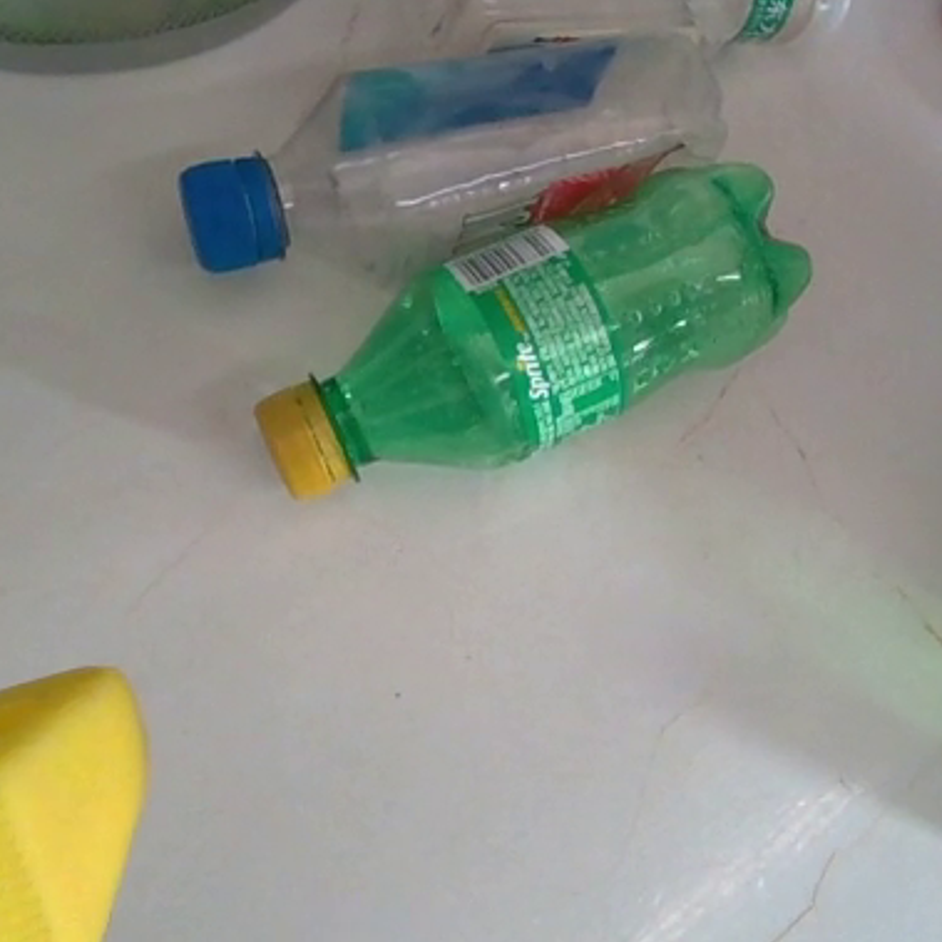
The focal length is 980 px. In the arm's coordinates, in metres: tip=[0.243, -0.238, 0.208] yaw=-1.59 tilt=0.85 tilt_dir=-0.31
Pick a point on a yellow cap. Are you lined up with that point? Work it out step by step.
Yellow cap: pixel (294, 423)
Where the gripper would land if lowered straight down: (333, 717)
Gap right in the picture ≈ -0.017 m
Gap up in the picture ≈ 0.072 m
Picture right, in the arm's axes = (cos(yaw), sin(yaw)) = (cos(-1.59), sin(-1.59)) = (-0.019, -1.000)
Picture up, in the arm's axes = (-sin(yaw), cos(yaw)) = (1.000, -0.019)
Move = gap right × picture right + gap up × picture up = -0.017 × (-0.019, -1.000) + 0.072 × (1.000, -0.019) = (0.072, 0.016) m
New position = tip + move = (0.243, -0.238) + (0.072, 0.016) = (0.315, -0.222) m
Distance to move = √(0.072² + 0.016²) = 0.074 m
Lined up (within 0.02 m)? 0.074 ≥ 0.02, so no
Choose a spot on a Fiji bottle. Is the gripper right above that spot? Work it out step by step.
Fiji bottle: pixel (416, 162)
Where the gripper would land if lowered straight down: (333, 717)
Gap right in the picture ≈ 0.008 m
Gap up in the picture ≈ 0.141 m
Picture right, in the arm's axes = (cos(yaw), sin(yaw)) = (cos(-1.59), sin(-1.59)) = (-0.019, -1.000)
Picture up, in the arm's axes = (-sin(yaw), cos(yaw)) = (1.000, -0.019)
Move = gap right × picture right + gap up × picture up = 0.008 × (-0.019, -1.000) + 0.141 × (1.000, -0.019) = (0.141, -0.011) m
New position = tip + move = (0.243, -0.238) + (0.141, -0.011) = (0.384, -0.249) m
Distance to move = √(0.141² + (-0.011)²) = 0.141 m
Lined up (within 0.02 m)? 0.141 ≥ 0.02, so no
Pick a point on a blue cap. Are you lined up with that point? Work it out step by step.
Blue cap: pixel (227, 195)
Where the gripper would land if lowered straight down: (333, 717)
Gap right in the picture ≈ -0.040 m
Gap up in the picture ≈ 0.130 m
Picture right, in the arm's axes = (cos(yaw), sin(yaw)) = (cos(-1.59), sin(-1.59)) = (-0.019, -1.000)
Picture up, in the arm's axes = (-sin(yaw), cos(yaw)) = (1.000, -0.019)
Move = gap right × picture right + gap up × picture up = -0.040 × (-0.019, -1.000) + 0.130 × (1.000, -0.019) = (0.131, 0.038) m
New position = tip + move = (0.243, -0.238) + (0.131, 0.038) = (0.374, -0.200) m
Distance to move = √(0.131² + 0.038²) = 0.136 m
Lined up (within 0.02 m)? 0.136 ≥ 0.02, so no
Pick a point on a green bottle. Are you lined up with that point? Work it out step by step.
Green bottle: pixel (510, 349)
Where the gripper would land if lowered straight down: (333, 717)
Gap right in the picture ≈ 0.034 m
Gap up in the picture ≈ 0.089 m
Picture right, in the arm's axes = (cos(yaw), sin(yaw)) = (cos(-1.59), sin(-1.59)) = (-0.019, -1.000)
Picture up, in the arm's axes = (-sin(yaw), cos(yaw)) = (1.000, -0.019)
Move = gap right × picture right + gap up × picture up = 0.034 × (-0.019, -1.000) + 0.089 × (1.000, -0.019) = (0.088, -0.036) m
New position = tip + move = (0.243, -0.238) + (0.088, -0.036) = (0.331, -0.274) m
Distance to move = √(0.088² + (-0.036)²) = 0.095 m
Lined up (within 0.02 m)? 0.095 ≥ 0.02, so no
